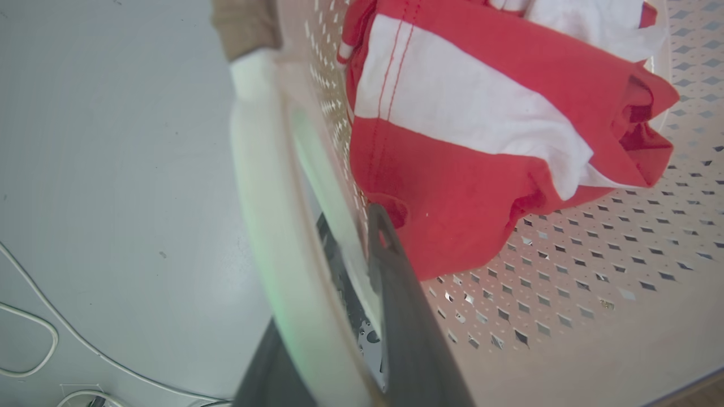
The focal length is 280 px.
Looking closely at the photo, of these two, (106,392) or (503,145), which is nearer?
(503,145)

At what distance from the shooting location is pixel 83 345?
489mm

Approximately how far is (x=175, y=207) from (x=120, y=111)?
16.1 centimetres

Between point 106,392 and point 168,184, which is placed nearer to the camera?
point 168,184

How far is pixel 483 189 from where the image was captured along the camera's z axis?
0.16 meters

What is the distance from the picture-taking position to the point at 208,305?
1.676 feet

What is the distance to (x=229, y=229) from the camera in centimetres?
46.8

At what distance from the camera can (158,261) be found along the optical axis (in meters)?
0.48

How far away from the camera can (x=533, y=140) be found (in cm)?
14.7

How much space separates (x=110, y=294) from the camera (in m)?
0.49

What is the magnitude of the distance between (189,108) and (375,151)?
14.64 inches

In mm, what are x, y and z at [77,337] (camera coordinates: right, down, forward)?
(-532, 268, 486)

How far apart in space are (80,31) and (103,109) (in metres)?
0.10

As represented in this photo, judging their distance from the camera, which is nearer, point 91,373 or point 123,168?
point 123,168

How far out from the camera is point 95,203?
1.429 ft

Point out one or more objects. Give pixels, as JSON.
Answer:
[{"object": "white handle", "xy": [266, 198]}]

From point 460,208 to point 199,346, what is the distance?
59.3cm

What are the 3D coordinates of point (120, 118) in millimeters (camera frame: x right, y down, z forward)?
(-355, -112, 396)
